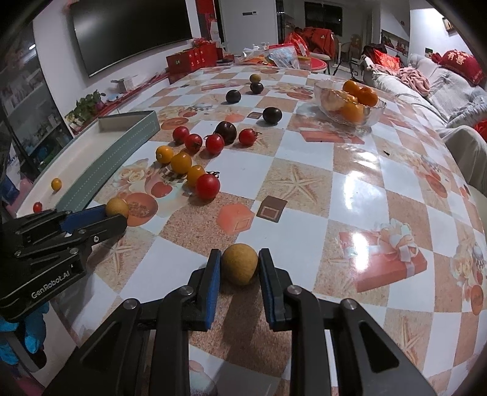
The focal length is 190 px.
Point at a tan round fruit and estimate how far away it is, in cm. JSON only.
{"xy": [239, 267], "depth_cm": 10.4}
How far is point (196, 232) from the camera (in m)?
0.15
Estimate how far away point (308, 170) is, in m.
0.18
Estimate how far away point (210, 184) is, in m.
0.16
